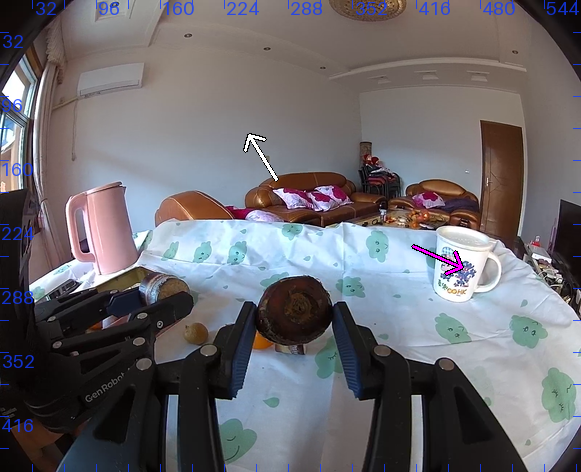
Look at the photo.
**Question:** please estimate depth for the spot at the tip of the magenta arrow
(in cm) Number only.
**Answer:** 24.5

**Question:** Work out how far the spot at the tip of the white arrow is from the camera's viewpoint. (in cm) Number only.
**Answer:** 267.6

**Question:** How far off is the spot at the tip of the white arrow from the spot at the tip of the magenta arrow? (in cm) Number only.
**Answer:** 300.2

